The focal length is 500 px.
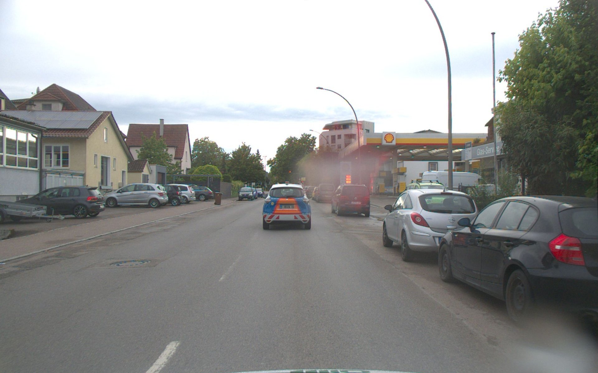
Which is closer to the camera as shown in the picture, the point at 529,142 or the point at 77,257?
the point at 77,257

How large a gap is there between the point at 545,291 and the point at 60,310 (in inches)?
226

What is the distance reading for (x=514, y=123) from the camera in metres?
13.5

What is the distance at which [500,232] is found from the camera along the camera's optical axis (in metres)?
6.32

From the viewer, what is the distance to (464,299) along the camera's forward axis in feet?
22.6

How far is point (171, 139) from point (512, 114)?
6757 centimetres

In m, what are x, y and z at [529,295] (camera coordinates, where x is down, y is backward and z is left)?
(1.16, -5.49, -2.47)

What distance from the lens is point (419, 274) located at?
869 cm

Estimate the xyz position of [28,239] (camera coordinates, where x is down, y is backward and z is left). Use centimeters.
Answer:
(160, -1495, 818)

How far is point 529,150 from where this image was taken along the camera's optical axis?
41.3ft

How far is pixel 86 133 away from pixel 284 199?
2122 cm

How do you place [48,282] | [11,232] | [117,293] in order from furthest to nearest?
[11,232], [48,282], [117,293]

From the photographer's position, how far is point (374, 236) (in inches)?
603

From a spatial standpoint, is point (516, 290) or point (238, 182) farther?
point (238, 182)

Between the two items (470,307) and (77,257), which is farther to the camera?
(77,257)

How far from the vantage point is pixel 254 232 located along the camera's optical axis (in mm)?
15989

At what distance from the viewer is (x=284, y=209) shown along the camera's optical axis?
662 inches

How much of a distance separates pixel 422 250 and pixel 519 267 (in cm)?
447

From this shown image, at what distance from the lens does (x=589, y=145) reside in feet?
35.2

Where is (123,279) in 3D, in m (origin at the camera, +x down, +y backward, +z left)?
(1.53, -8.42, 3.03)

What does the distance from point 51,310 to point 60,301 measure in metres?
0.54

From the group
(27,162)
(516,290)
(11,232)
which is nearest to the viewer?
(516,290)

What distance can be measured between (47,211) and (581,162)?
2082cm
